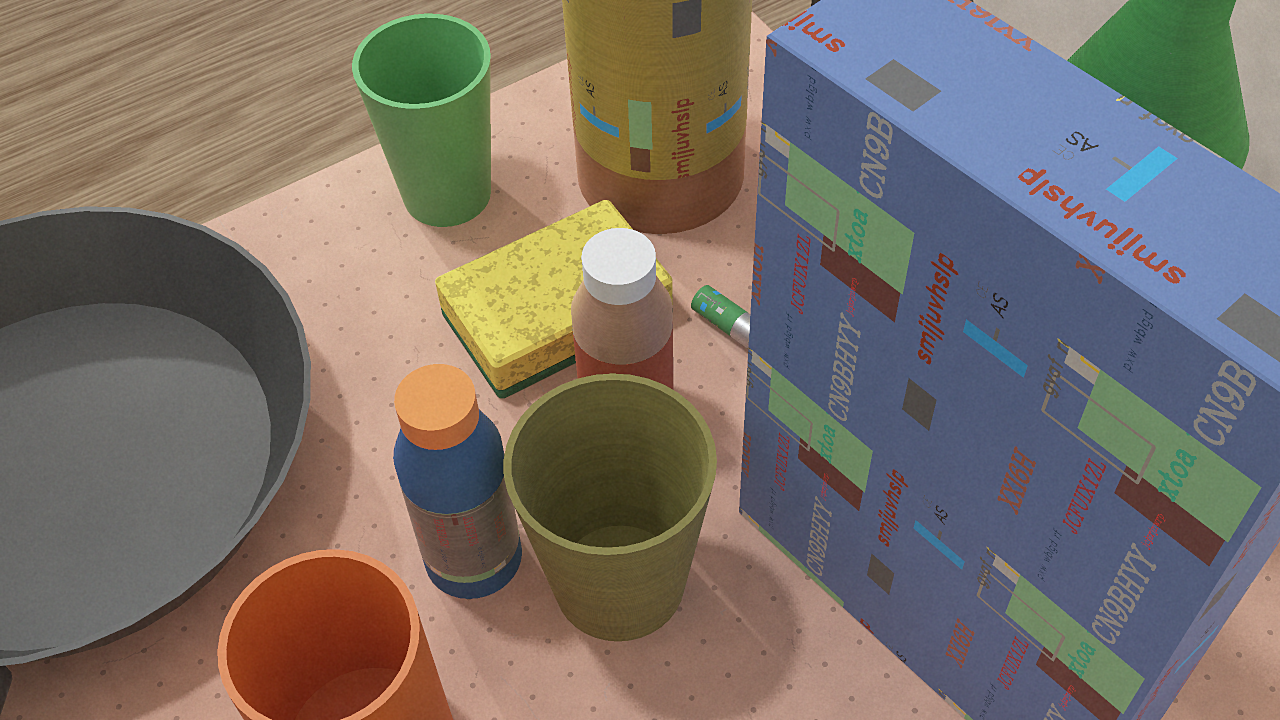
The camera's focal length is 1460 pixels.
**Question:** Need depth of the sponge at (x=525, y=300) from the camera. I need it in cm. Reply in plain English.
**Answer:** The camera is 68.6 cm from the sponge at (x=525, y=300).

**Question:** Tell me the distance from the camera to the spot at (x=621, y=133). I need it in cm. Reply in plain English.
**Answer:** About 69.3 cm from the camera.

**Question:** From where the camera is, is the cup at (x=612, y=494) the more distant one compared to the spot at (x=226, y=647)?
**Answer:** yes

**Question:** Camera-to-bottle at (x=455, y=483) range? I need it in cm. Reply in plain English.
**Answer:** The camera is 55.5 cm from the bottle at (x=455, y=483).

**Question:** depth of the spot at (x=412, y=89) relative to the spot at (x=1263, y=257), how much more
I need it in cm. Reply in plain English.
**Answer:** The gap is 36.4 cm.

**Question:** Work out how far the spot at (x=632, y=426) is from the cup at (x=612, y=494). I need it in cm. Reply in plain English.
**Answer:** Roughly 4.6 cm.

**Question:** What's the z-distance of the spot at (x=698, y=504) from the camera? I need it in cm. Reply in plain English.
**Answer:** The spot at (x=698, y=504) sits about 53.8 cm away.

